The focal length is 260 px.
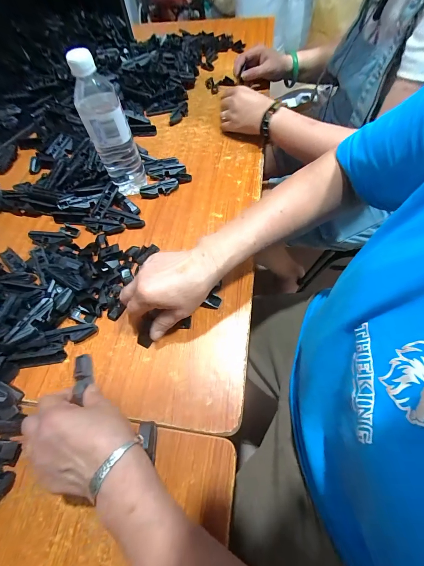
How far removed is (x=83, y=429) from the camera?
0.815ft

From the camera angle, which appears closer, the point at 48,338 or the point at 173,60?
the point at 48,338

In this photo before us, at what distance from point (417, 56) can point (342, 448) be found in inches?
19.06

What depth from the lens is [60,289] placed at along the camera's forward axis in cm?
40.2

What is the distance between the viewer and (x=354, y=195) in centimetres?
31.7

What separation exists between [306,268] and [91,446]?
845 millimetres

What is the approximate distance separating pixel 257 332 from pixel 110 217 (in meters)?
0.33

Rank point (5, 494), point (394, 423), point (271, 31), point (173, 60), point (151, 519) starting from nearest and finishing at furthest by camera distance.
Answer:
1. point (394, 423)
2. point (151, 519)
3. point (5, 494)
4. point (173, 60)
5. point (271, 31)

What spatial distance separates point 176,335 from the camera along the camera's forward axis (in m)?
0.37

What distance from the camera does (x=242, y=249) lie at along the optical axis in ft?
1.00

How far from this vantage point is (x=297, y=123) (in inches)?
18.95

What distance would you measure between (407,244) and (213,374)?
251mm

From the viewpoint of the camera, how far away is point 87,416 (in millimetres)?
257

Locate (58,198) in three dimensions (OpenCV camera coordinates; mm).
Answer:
(-286, -158, 494)

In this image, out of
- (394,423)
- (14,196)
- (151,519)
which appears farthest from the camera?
(14,196)

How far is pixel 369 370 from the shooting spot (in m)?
0.21

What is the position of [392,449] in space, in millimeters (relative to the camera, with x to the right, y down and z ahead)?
(119, 109, 173)

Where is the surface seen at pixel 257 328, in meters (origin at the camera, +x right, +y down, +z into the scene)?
(0.078, 0.079, 0.452)

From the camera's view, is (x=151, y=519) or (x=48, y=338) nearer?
(x=151, y=519)

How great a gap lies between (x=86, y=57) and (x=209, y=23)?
795mm

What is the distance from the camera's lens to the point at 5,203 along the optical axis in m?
0.51

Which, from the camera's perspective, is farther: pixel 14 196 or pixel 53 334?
pixel 14 196

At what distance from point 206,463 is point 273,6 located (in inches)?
110.87
